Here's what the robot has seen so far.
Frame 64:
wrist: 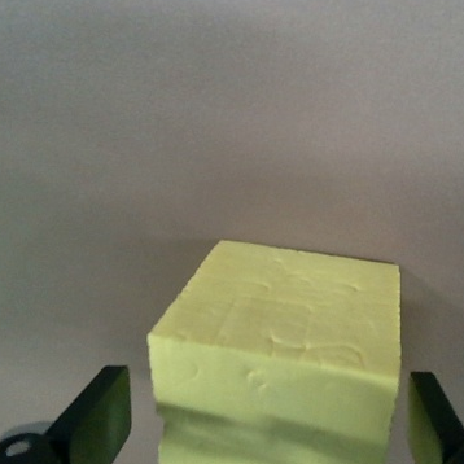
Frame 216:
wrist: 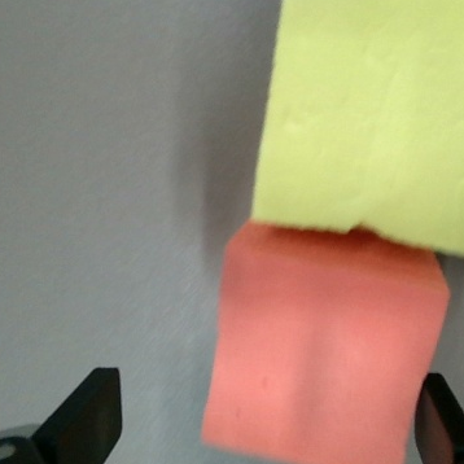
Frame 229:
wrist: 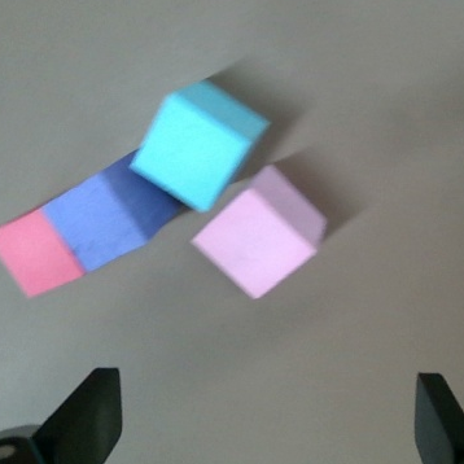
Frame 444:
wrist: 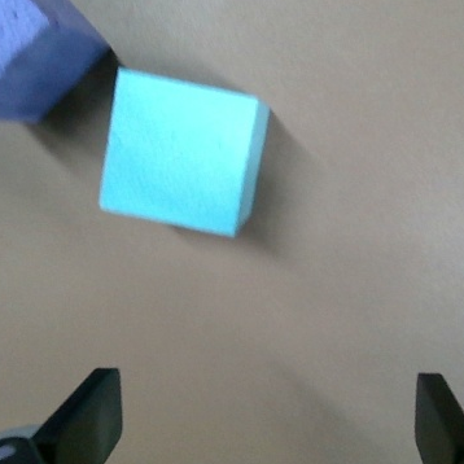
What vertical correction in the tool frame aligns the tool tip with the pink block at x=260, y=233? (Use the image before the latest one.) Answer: 3.0 cm up
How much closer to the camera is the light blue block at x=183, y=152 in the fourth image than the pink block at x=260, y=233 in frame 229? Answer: 13.1 cm
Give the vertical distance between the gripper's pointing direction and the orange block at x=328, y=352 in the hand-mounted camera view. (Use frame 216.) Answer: 2.7 cm up
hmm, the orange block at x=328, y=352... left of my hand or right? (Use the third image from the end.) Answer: right
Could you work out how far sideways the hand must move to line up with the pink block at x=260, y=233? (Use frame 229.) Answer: 1.8 cm to the left
